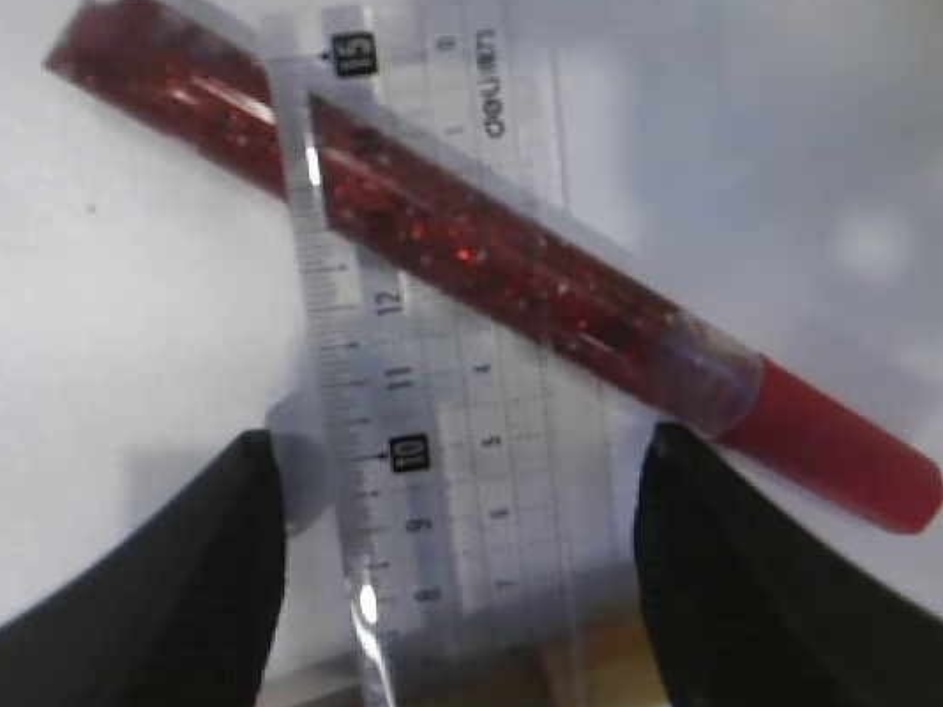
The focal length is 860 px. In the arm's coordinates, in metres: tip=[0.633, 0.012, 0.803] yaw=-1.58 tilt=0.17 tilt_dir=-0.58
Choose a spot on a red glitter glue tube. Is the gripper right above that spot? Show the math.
Red glitter glue tube: pixel (142, 55)
Where the gripper would land: (458, 451)
Offset right in the image ≈ -0.037 m
Offset up in the image ≈ 0.054 m
Image right, in the arm's axes = (cos(yaw), sin(yaw)) = (cos(-1.58), sin(-1.58)) = (-0.009, -1.000)
Image up, in the arm's axes = (-sin(yaw), cos(yaw)) = (1.000, -0.009)
Move = offset right × image right + offset up × image up = -0.037 × (-0.009, -1.000) + 0.054 × (1.000, -0.009) = (0.054, 0.037) m
New position = tip + move = (0.633, 0.012) + (0.054, 0.037) = (0.687, 0.049) m
Distance to move = √(0.054² + 0.037²) = 0.065 m
Lined up (within 0.02 m)? 0.065 ≥ 0.02, so no
